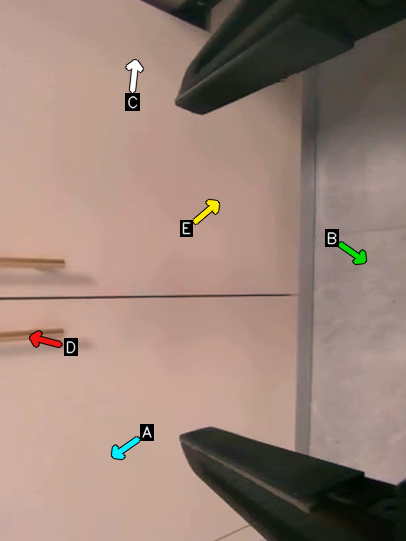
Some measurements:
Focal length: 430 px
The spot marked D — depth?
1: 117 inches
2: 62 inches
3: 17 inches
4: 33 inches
3
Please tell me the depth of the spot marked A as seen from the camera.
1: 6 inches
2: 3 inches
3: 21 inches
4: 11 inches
3
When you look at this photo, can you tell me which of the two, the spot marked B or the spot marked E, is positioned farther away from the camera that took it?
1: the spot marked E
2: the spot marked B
2
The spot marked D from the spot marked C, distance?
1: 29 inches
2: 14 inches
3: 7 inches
2
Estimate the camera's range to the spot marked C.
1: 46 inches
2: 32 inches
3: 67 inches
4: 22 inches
4
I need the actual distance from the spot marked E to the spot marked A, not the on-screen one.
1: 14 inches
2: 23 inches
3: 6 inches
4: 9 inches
1
